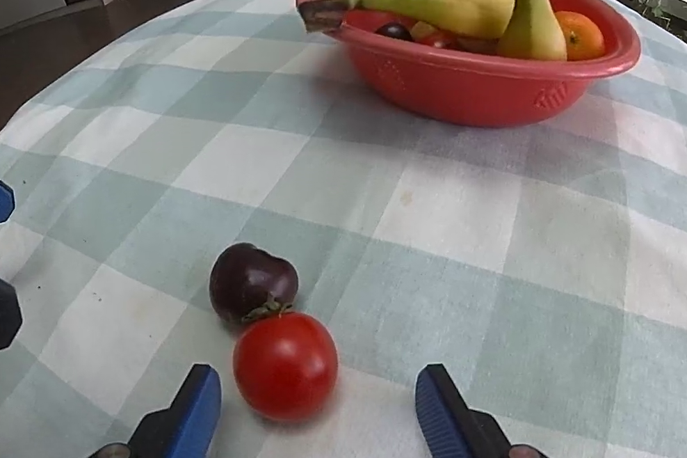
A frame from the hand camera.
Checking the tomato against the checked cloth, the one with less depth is the tomato.
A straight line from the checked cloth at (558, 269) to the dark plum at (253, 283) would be 11 centimetres long.
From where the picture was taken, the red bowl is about 16 centimetres away.
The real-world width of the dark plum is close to 3 centimetres.
